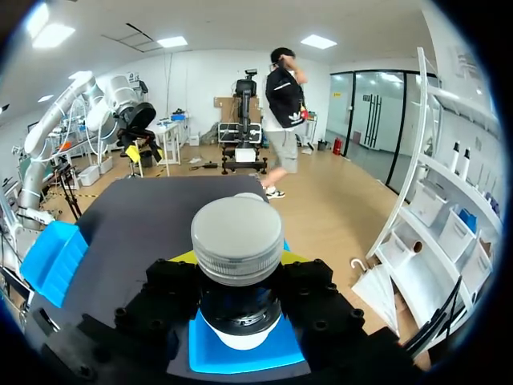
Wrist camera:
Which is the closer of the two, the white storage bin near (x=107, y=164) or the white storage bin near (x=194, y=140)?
I'd say the white storage bin near (x=107, y=164).
